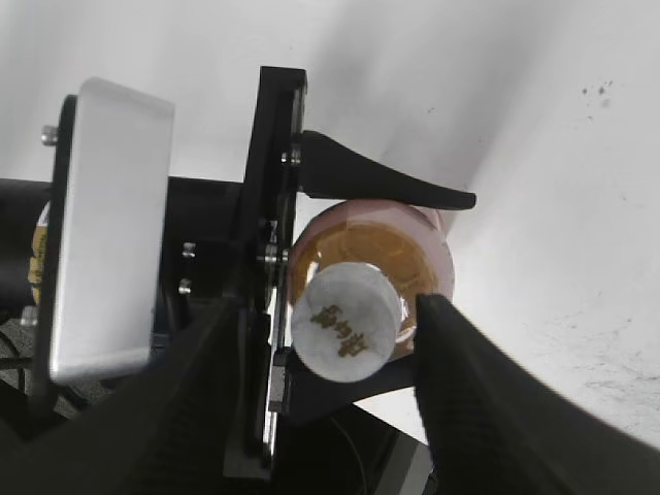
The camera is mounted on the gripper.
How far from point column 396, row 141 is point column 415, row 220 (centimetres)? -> about 15.2 centimetres
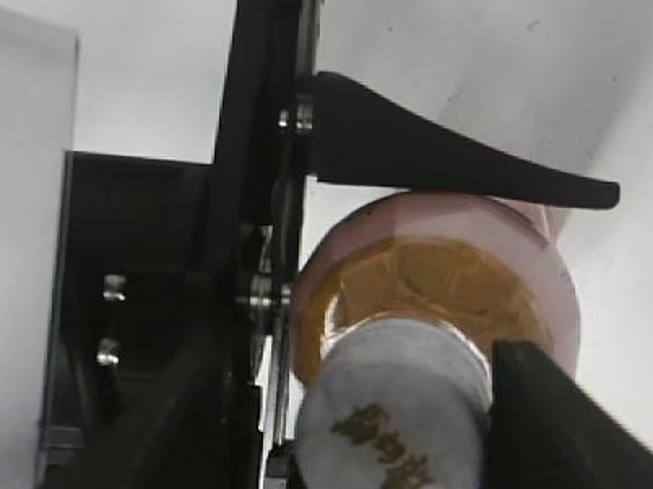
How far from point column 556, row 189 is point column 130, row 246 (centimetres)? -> about 9.6 centimetres
